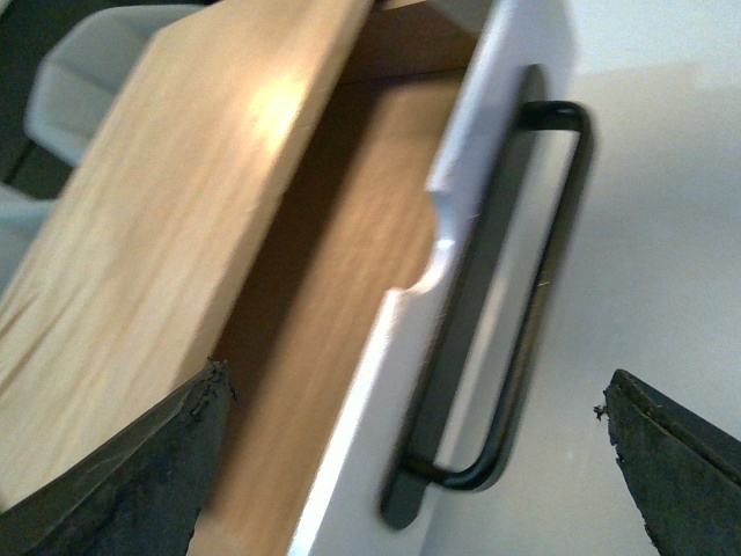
1. how far till the fingertips are even with the handle near (x=533, y=291)
2.6 in.
2. Compute the lateral displacement of the handle near (x=533, y=291) from the center of the fingertips.
Right by 2.0 in.
